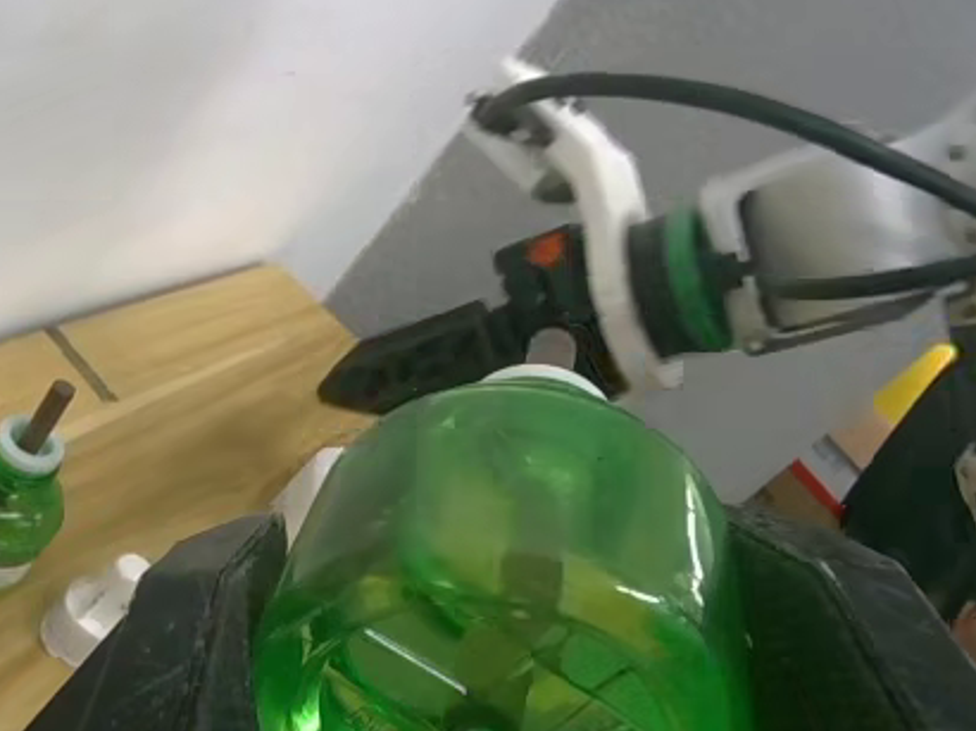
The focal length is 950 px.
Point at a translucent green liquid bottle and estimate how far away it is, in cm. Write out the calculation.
Position in the image: (501, 622)
Edges: (256, 651), (741, 622)
Apparent size = √((741 - 256)² + (651 - 622)²) = 486 px
Real size ≈ 4.3 cm
Depth = focal length · real size / apparent size = 950 · 4.3 / 486 = 8.4 cm
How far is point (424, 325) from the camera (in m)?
0.34
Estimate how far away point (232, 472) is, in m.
0.42
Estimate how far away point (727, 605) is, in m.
0.08
